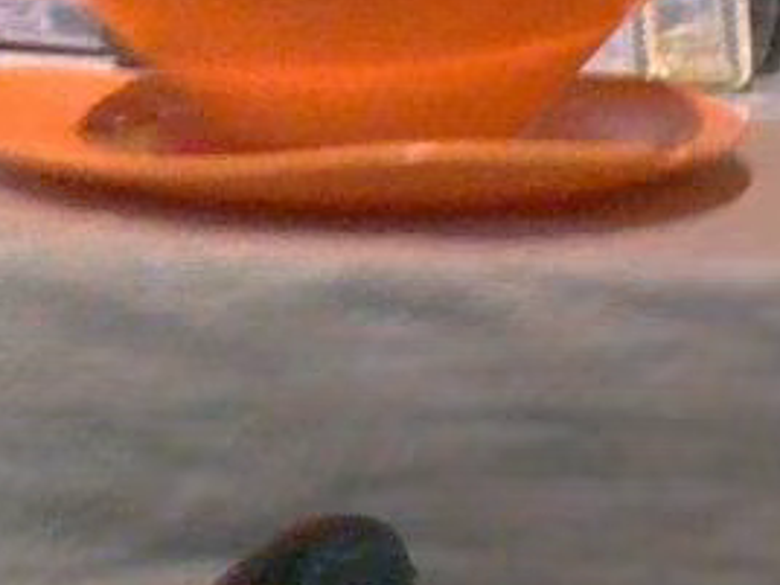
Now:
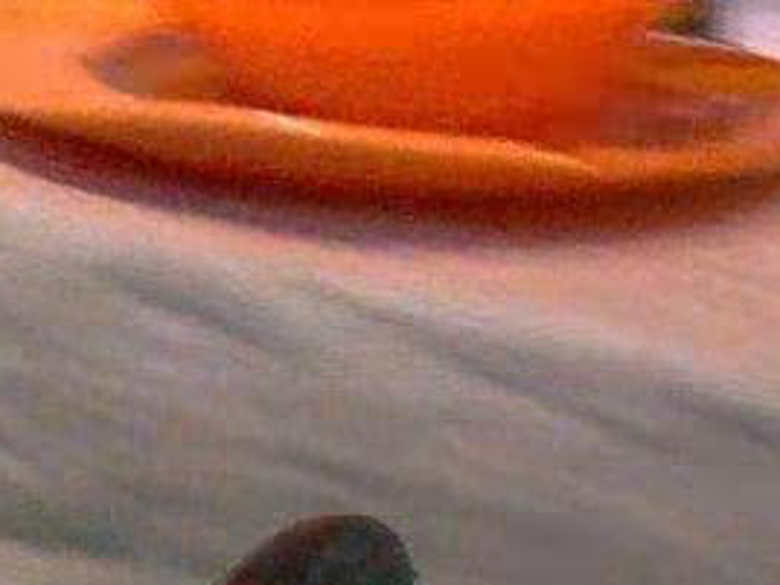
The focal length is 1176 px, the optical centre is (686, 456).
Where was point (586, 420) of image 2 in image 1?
[769, 332]
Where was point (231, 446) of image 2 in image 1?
[461, 414]
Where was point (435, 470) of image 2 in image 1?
[645, 396]
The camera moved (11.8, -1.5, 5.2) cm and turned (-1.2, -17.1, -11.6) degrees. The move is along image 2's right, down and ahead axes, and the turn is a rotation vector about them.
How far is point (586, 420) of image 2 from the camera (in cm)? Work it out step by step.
Match in image 1: (769, 332)
Lens distortion: small
Without the rotation = (769, 332) rotated by (1.2, 17.1, 11.6) degrees = (1167, 355)
Parallax in x = 1167 - 586 = 581 px
Pixels from centre = 1167 - 686 = 481 px
Depth = (focal length * move right - pixels from centre * move ahead) / parallax = (1176 * 11.8 - 481 * 5.2) / 581 = (13876.8 - 2501.2) / 581 = 11375.6 / 581 = 19.6 cm
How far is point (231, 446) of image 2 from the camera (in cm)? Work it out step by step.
Match in image 1: (461, 414)
Lens distortion: small
Without the rotation = (461, 414) rotated by (1.2, 17.1, 11.6) degrees = (828, 381)
Parallax in x = 828 - 231 = 597 px
Pixels from centre = 828 - 686 = 142 px
Depth = (focal length * move right - pixels from centre * move ahead) / parallax = (1176 * 11.8 - 142 * 5.2) / 597 = (13876.8 - 738.4) / 597 = 13138.4 / 597 = 22.0 cm
